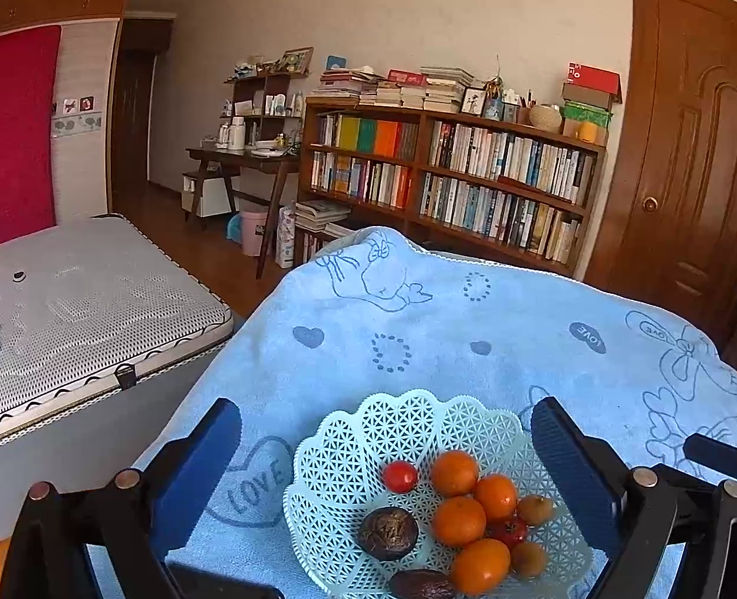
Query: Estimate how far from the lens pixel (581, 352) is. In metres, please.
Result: About 0.468 m from the camera.
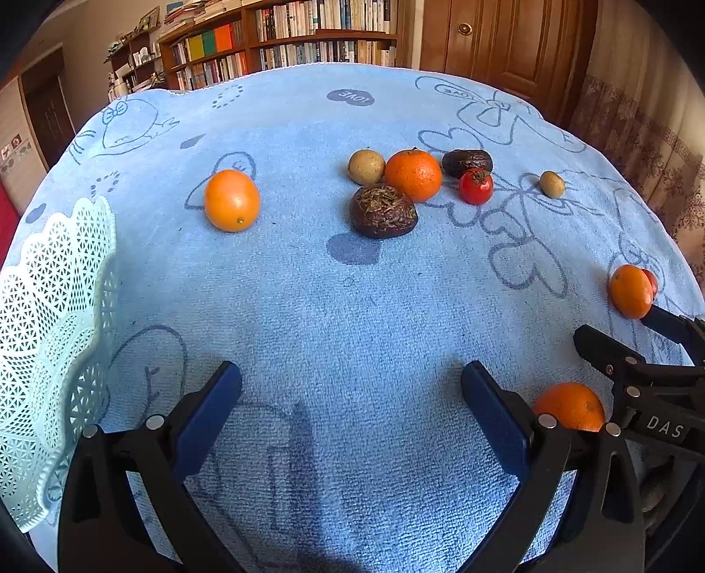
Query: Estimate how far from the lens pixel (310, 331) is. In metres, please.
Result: About 0.122 m from the camera.
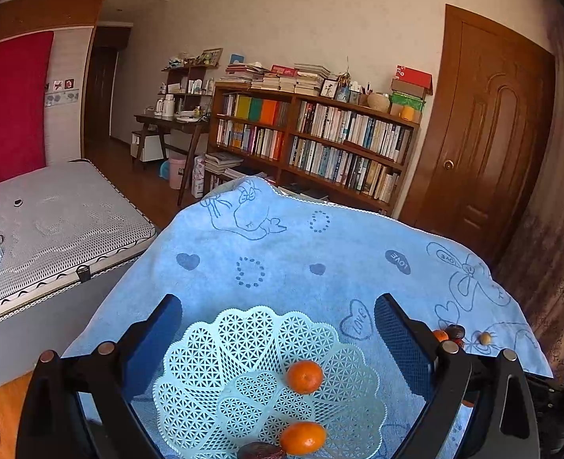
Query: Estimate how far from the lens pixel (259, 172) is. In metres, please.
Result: About 2.020 m from the camera.
